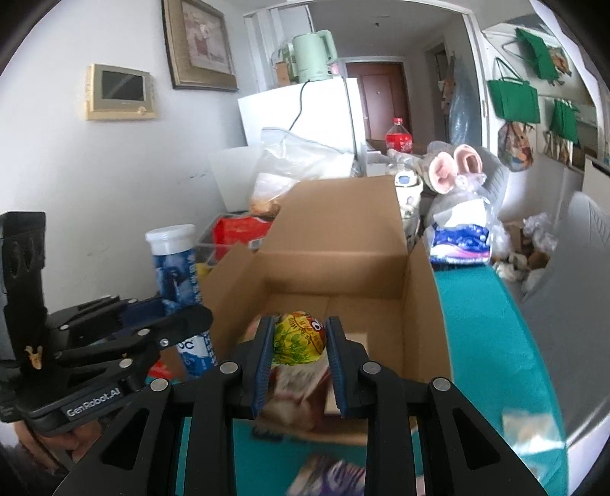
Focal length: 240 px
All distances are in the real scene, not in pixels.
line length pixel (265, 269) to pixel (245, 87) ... 1211 millimetres.
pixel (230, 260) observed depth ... 328 millimetres.
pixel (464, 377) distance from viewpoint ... 215 millimetres.
